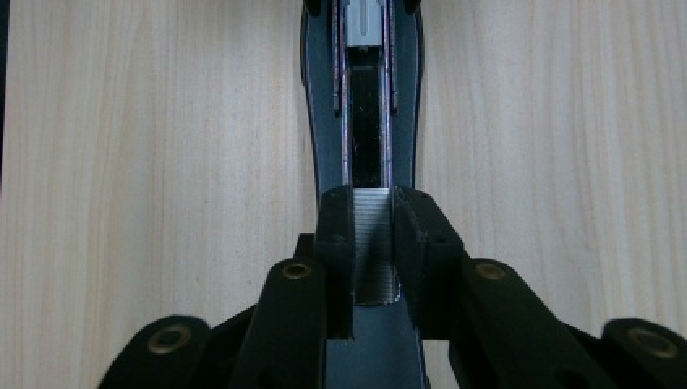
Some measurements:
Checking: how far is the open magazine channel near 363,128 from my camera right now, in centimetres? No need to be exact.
Around 13 centimetres.
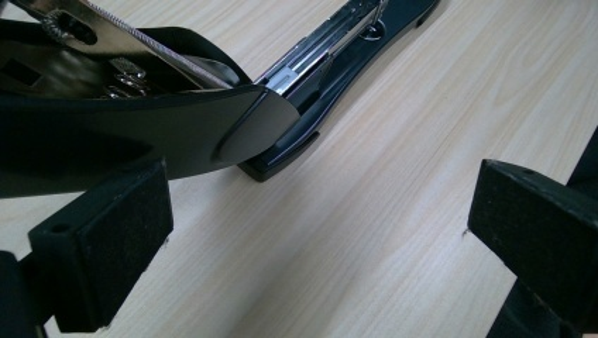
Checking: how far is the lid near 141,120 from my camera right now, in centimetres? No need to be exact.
Around 7 centimetres.
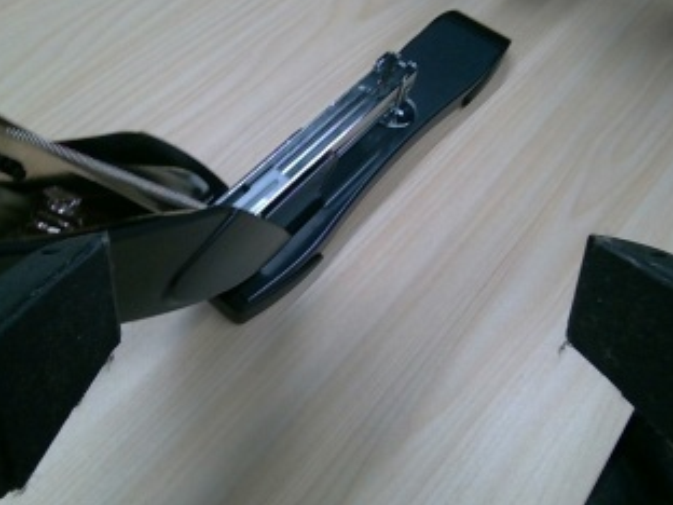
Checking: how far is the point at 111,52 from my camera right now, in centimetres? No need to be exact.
Around 28 centimetres.
